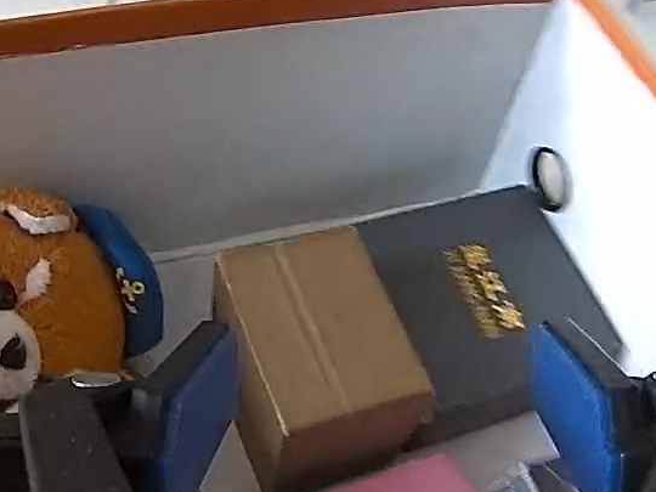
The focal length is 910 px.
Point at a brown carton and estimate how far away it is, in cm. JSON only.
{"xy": [337, 389], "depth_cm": 23.3}
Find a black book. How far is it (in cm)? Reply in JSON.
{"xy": [479, 269], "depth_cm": 30.0}
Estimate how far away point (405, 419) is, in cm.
24.6
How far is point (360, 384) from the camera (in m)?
0.236
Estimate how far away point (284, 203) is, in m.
0.331
